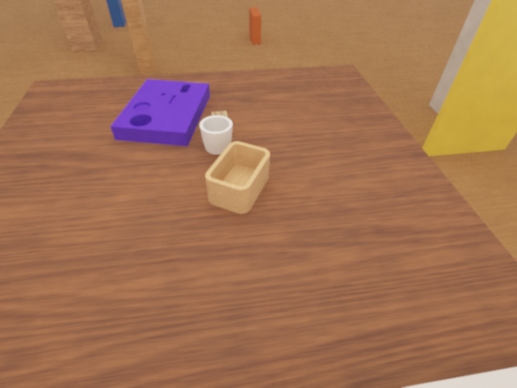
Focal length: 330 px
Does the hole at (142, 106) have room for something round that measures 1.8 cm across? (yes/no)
yes
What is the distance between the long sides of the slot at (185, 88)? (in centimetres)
1.6 cm
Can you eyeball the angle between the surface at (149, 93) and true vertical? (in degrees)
90°
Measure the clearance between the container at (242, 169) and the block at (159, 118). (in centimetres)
9.7 cm
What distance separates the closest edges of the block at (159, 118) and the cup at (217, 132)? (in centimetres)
2.7 cm
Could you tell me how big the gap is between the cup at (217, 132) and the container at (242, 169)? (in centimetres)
3.3 cm
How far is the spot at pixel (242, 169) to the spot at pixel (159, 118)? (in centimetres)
18.9 cm
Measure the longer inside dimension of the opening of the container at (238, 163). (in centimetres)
8.5 cm
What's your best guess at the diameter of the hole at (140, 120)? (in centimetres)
3.9 cm
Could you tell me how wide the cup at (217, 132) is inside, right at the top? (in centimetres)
4.4 cm
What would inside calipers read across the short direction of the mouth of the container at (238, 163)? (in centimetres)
5.4 cm
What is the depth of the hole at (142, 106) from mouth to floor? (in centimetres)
0.5 cm
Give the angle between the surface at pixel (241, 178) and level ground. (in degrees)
0°
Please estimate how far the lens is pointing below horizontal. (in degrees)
45°
